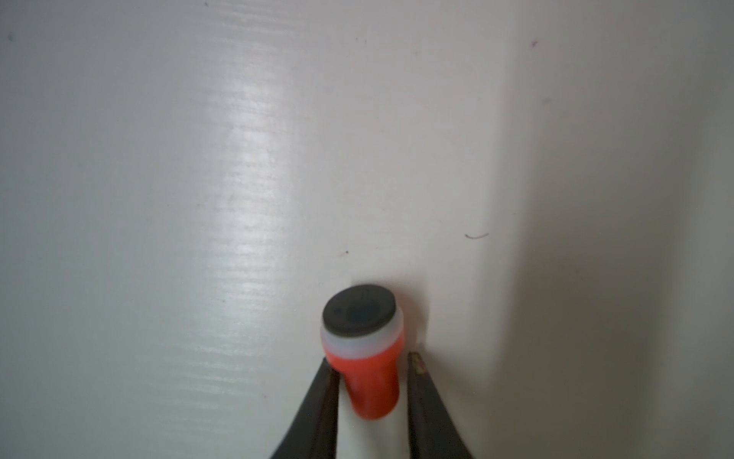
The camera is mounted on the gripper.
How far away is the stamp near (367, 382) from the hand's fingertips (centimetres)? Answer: 1.5 centimetres
